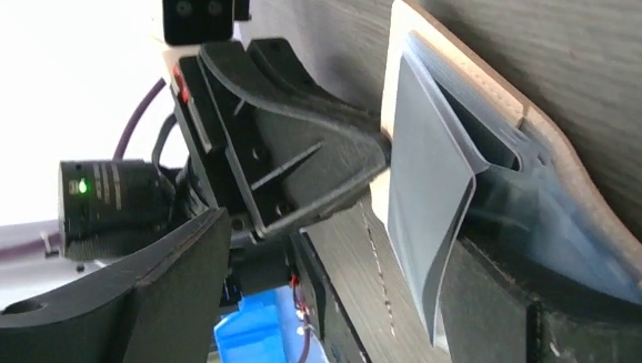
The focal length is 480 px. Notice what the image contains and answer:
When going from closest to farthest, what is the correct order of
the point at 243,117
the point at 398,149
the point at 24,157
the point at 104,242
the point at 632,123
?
the point at 632,123, the point at 398,149, the point at 243,117, the point at 104,242, the point at 24,157

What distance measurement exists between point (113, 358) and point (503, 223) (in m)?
0.09

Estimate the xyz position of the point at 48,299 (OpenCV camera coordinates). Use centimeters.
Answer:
(-4.5, 1.9, 8.0)

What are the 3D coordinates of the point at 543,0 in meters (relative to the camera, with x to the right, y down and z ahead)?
(0.047, -0.038, 0.099)

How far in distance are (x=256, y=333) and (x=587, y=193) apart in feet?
2.49

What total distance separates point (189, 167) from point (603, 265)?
0.23 meters

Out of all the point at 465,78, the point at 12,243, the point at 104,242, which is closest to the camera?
the point at 465,78

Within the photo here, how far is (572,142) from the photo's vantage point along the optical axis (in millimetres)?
101

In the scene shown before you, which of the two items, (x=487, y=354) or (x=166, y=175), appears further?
(x=166, y=175)

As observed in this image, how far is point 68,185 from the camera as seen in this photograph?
10.47 inches

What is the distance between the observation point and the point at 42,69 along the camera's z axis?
62.6 centimetres

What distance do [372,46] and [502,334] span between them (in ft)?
0.45

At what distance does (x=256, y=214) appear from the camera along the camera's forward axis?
224mm

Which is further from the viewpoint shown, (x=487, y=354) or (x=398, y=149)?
(x=398, y=149)

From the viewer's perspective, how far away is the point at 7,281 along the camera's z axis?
308 millimetres

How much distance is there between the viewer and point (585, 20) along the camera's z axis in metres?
0.09

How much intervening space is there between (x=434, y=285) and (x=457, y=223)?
27mm

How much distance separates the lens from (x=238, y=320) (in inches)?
30.73

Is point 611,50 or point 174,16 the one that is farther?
point 174,16

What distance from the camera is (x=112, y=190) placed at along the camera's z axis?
276 millimetres

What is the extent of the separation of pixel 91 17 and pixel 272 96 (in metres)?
0.51

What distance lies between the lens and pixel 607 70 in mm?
87

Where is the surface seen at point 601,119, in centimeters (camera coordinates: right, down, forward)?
(5.5, -1.2, 9.2)
